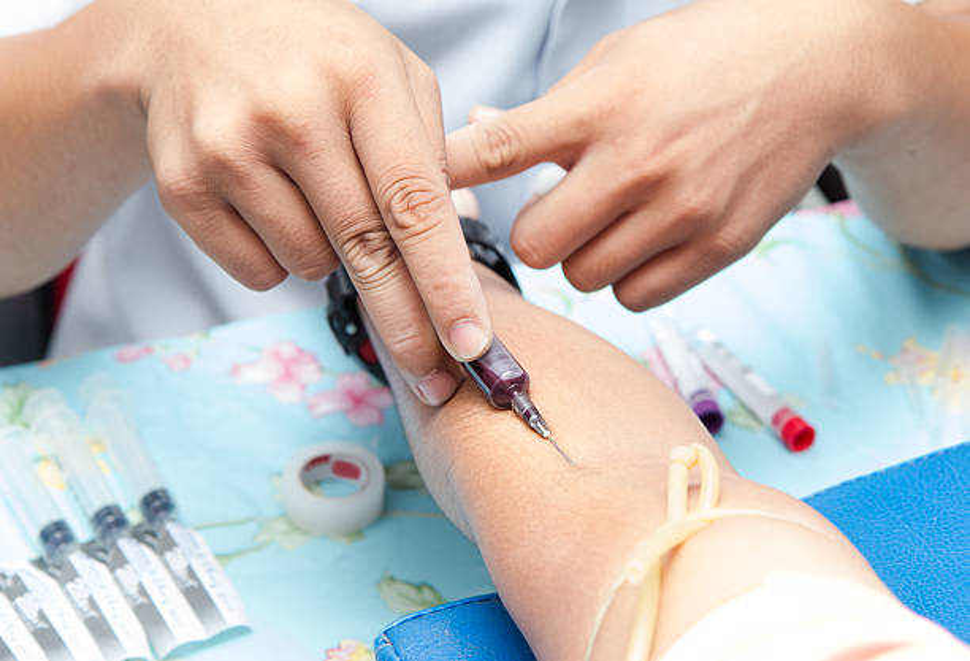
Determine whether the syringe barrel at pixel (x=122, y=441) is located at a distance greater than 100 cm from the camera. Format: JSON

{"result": false}

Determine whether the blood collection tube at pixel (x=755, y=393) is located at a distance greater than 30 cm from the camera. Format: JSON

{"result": true}

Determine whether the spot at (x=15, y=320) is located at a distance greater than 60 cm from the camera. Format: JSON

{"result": true}

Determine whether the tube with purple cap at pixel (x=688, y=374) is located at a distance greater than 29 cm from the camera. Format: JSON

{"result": true}

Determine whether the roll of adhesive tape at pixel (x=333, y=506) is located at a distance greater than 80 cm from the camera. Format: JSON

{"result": false}

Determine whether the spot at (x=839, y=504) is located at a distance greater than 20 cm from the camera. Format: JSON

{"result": true}

